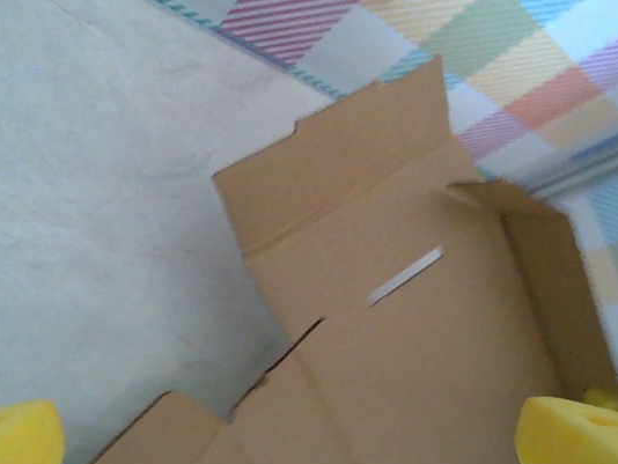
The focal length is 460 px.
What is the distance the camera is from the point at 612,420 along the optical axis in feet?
0.259

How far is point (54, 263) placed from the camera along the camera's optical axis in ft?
0.746

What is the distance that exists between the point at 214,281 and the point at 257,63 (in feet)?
0.713

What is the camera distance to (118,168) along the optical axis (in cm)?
27.4

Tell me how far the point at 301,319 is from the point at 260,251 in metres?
0.043

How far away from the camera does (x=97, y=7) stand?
0.309 m

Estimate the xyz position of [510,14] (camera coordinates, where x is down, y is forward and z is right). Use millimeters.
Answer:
(-205, 444, 190)

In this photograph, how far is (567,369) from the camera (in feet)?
1.016

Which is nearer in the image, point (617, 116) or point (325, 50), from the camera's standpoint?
point (325, 50)

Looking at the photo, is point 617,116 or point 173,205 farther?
point 617,116

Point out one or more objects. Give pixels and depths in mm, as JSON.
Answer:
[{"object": "table", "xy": [61, 181], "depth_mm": 246}, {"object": "paper box", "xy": [419, 355], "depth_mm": 272}]

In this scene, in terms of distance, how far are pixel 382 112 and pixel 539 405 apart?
197 millimetres

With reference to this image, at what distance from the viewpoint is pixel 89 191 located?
255 millimetres

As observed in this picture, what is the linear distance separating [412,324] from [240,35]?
306mm

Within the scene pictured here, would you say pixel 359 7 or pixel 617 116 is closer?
pixel 359 7

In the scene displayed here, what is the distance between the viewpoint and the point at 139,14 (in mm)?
333

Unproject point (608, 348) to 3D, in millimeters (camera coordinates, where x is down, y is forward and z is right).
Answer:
(71, 278, 180)

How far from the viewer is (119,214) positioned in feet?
0.863
